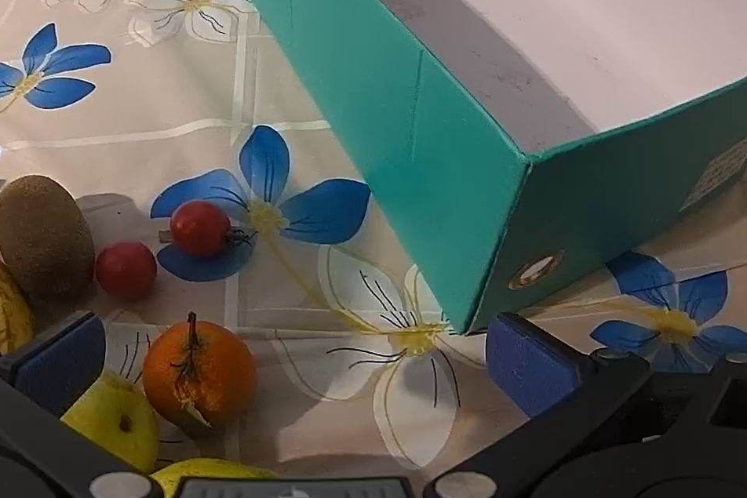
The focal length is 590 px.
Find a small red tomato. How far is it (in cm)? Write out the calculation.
Pixel: (122, 266)
Opposite edges: (125, 241), (125, 300)
Span in pixels = 300 - 241 = 59 px
Actual span ~ 2.6 cm
Depth = focal length * actual span / span in pixels = 590 * 2.6 / 59 = 26.0 cm
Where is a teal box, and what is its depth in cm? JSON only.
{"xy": [537, 60], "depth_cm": 33.8}
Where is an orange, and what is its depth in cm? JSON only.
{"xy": [197, 368], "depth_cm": 19.5}
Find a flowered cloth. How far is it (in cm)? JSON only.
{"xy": [96, 50], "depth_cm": 37.7}
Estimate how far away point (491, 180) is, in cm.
16.7
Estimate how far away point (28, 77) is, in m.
0.37
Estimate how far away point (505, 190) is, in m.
0.16
